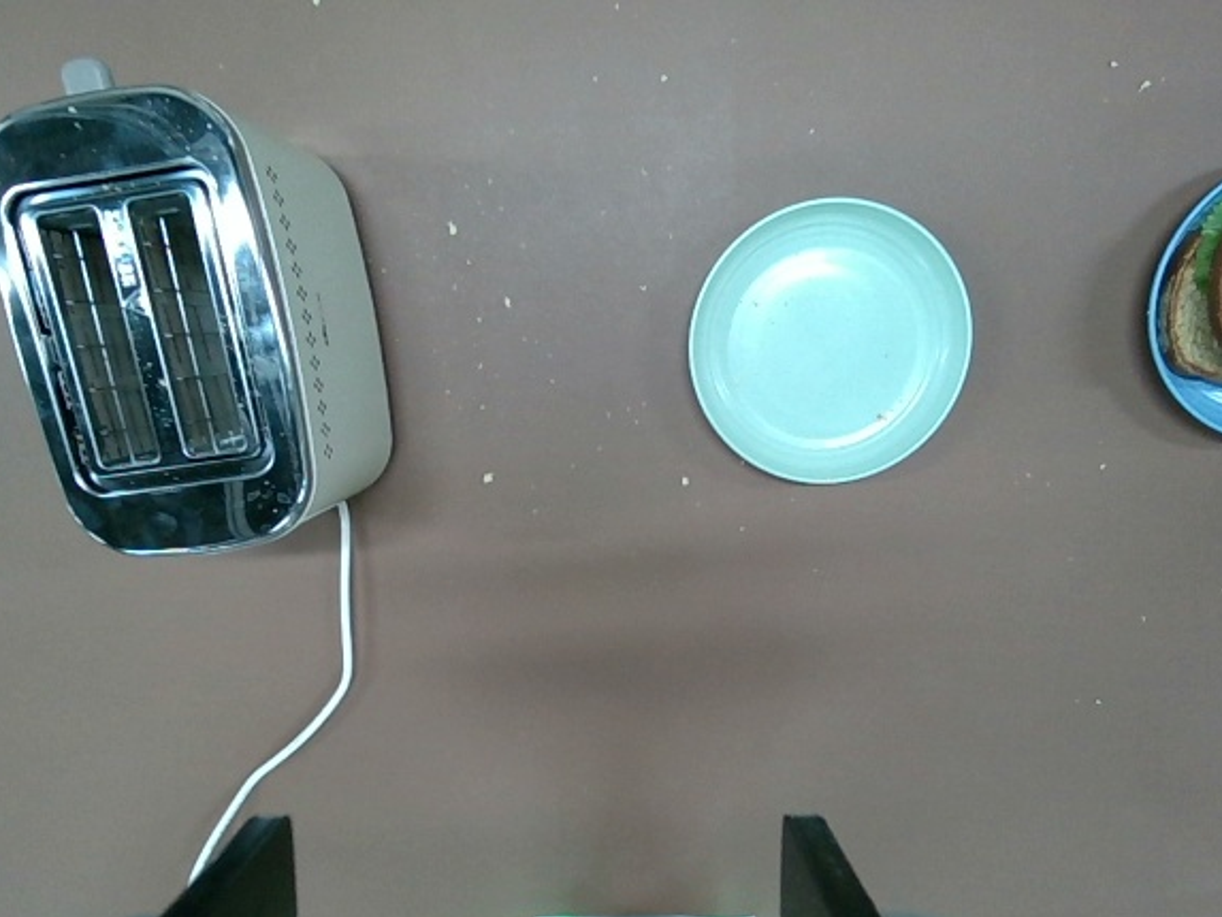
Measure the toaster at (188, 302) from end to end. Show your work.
True size ~ 24.6 cm
Opposite edges: (135, 88), (249, 545)
Size in pixels = sqrt((249 - 135)**2 + (545 - 88)**2) = 471 px
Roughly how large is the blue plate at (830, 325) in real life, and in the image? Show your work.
True size ~ 19.9 cm
Opposite edges: (830, 199), (830, 483)
Size in pixels = 483 - 199 = 284 px
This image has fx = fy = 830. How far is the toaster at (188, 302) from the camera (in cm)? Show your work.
Distance from the camera = focal length * true size / size in pixels = 830 * 24.6 / 471 = 43.4 cm
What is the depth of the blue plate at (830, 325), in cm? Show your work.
Distance from the camera = focal length * true size / size in pixels = 830 * 19.9 / 284 = 58.2 cm
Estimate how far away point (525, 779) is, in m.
0.70
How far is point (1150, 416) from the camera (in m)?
0.60
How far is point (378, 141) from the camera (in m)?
0.59
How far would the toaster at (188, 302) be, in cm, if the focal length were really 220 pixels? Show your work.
Distance from the camera = focal length * true size / size in pixels = 220 * 24.6 / 471 = 11.5 cm
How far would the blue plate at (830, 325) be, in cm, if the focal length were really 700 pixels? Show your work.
Distance from the camera = focal length * true size / size in pixels = 700 * 19.9 / 284 = 49.0 cm
